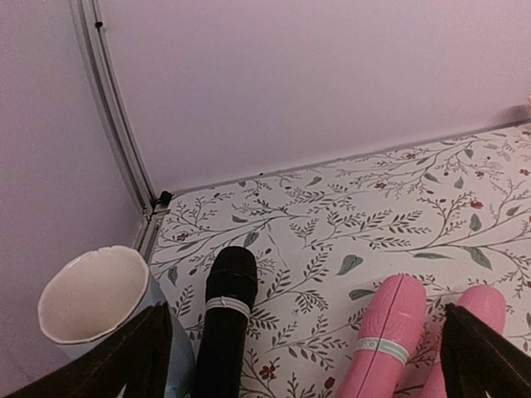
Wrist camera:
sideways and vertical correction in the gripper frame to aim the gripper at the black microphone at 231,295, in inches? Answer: Left: 2 in and down: 4 in
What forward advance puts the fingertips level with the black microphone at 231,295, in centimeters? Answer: 11 cm
